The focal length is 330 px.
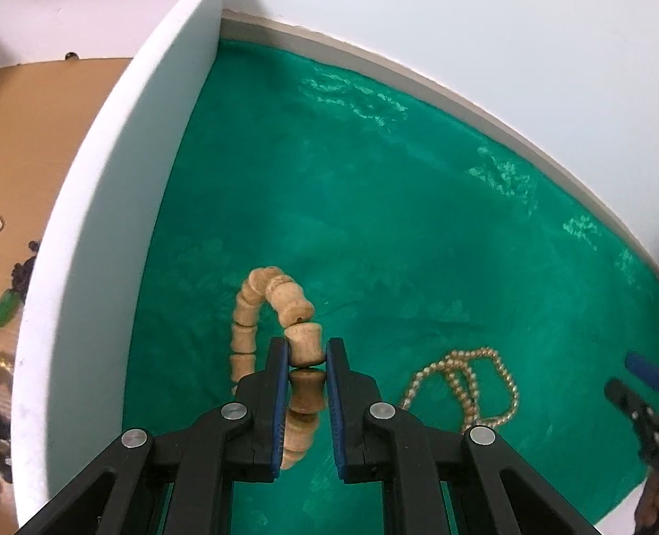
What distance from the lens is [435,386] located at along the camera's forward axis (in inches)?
8.69

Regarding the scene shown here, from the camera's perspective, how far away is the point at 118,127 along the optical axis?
3.90 inches

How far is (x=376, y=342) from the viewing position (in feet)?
0.708

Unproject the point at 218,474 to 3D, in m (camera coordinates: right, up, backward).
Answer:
(-0.022, -0.042, -0.054)

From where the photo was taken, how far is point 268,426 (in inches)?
2.87

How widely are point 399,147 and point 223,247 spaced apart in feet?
0.613

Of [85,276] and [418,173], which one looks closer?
[85,276]

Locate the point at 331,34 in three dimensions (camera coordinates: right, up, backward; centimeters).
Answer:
(0.6, 21.5, -24.6)

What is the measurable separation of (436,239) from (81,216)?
249 mm

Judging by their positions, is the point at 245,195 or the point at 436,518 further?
the point at 245,195

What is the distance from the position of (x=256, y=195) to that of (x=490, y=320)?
21.8 cm

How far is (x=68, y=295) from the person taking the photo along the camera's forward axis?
0.079 meters

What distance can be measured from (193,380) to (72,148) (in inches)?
7.66

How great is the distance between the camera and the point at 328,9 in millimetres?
222

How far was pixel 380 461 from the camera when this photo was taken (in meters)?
0.065

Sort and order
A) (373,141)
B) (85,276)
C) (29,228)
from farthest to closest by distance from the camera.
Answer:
(373,141), (29,228), (85,276)

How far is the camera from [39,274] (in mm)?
74

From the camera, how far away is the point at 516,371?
25.4 cm

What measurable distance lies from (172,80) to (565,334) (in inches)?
16.98

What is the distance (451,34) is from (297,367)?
29.9 centimetres

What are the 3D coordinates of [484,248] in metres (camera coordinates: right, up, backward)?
(0.147, 0.018, -0.284)

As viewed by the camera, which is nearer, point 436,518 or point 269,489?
point 436,518

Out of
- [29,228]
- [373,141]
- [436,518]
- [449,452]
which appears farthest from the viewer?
[373,141]
